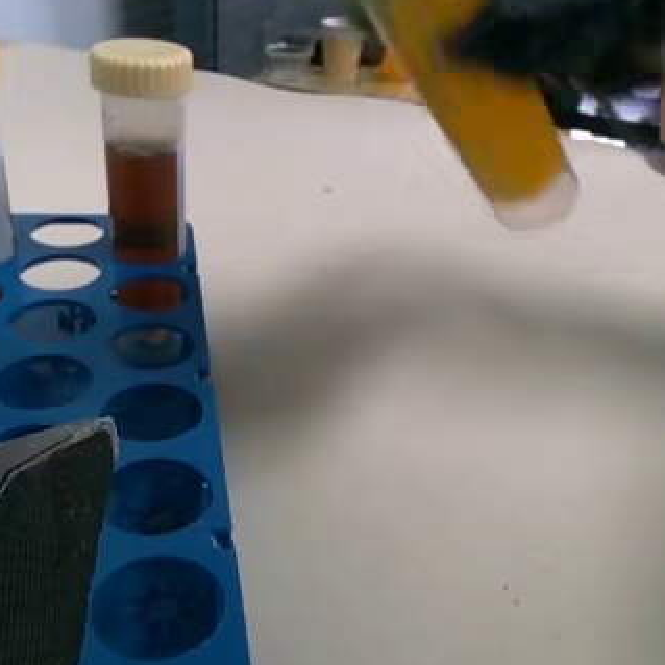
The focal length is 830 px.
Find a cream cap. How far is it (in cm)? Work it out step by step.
Pixel: (134, 69)
Edges: (89, 64), (193, 71)
Apparent size = √((193 - 89)² + (71 - 64)²) = 104 px
Physical size ≈ 3.4 cm
Distance = focal length × physical size / apparent size = 830 × 3.4 / 104 = 27.1 cm
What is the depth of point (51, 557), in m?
0.080
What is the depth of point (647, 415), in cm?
32.7
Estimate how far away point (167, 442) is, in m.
0.219
